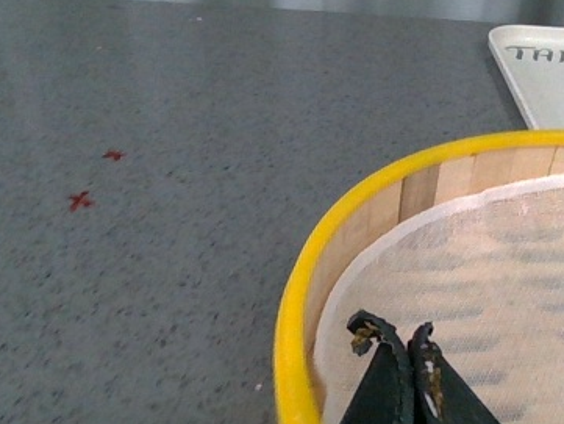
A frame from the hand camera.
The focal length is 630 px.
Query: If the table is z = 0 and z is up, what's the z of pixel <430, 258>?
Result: 3.1 cm
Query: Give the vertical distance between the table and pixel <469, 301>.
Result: 2.8 cm
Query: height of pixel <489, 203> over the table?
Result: 4.0 cm
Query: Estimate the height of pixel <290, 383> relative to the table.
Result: 6.5 cm
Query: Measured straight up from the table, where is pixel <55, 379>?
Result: 0.0 cm
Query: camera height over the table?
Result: 17.1 cm
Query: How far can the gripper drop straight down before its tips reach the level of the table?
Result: 9.6 cm
